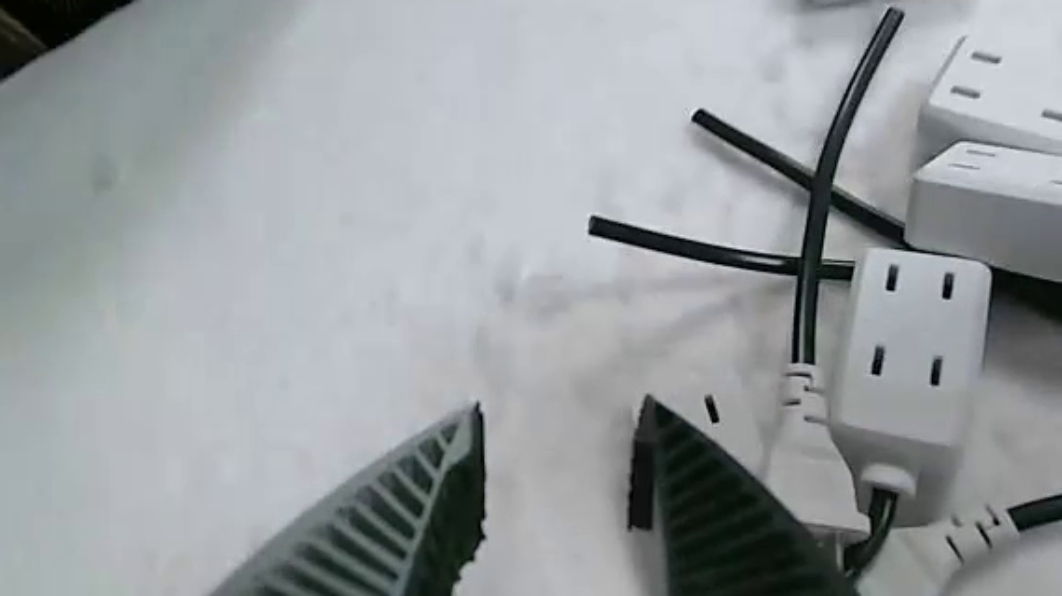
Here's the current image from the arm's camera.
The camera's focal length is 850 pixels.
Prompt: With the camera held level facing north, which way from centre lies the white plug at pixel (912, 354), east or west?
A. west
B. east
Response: B.

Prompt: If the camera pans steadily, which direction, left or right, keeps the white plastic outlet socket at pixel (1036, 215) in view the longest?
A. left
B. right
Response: B.

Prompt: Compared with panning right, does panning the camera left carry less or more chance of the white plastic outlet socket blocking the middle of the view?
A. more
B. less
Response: B.

